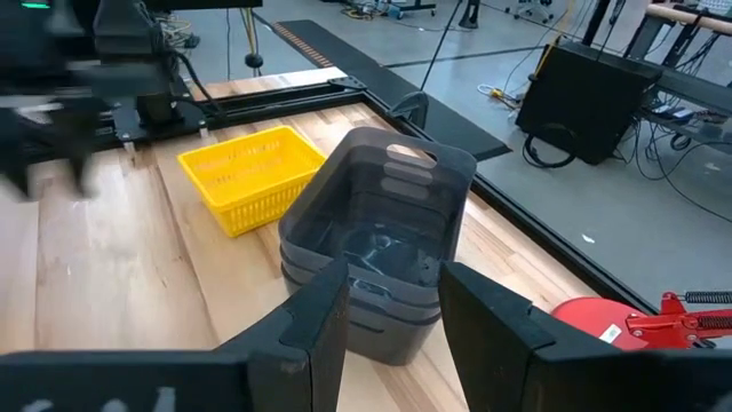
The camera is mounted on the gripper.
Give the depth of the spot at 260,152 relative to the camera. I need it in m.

0.508 m

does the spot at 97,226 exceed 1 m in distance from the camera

No

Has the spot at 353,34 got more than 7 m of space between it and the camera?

No

